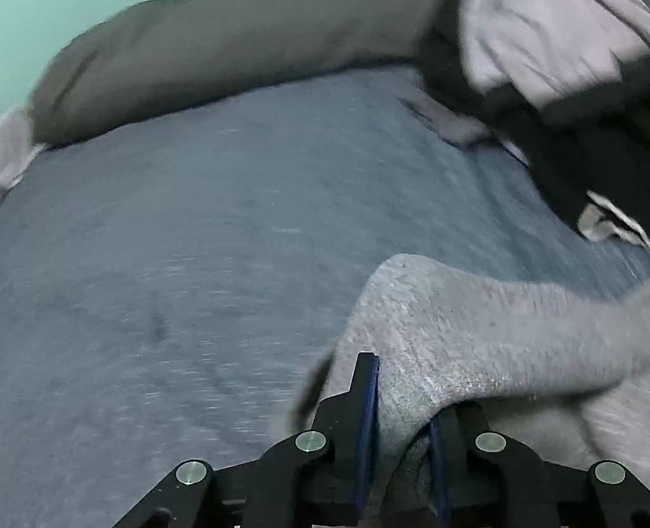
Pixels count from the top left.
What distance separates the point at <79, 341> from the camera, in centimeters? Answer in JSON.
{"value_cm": 38.7}
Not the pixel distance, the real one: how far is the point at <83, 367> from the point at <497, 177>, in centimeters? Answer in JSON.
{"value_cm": 51.1}
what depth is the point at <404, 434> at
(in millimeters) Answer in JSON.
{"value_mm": 91}
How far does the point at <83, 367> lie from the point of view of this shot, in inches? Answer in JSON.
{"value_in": 14.3}
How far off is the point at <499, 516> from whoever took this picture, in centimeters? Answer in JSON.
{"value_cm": 5.6}
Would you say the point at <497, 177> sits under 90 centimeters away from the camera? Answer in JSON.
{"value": true}
